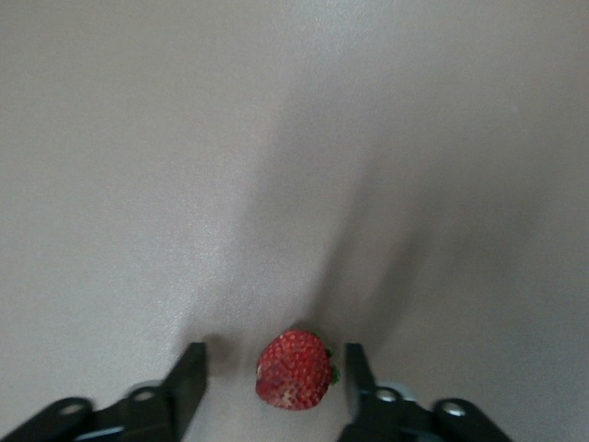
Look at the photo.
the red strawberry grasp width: 3 cm
